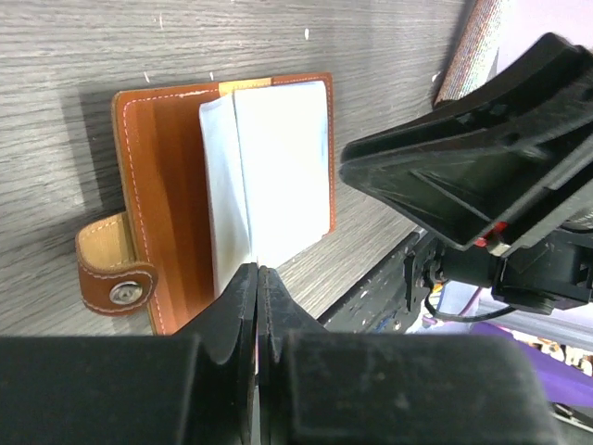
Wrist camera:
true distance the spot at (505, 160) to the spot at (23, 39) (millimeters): 208
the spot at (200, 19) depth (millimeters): 168
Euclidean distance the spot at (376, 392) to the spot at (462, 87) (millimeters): 433
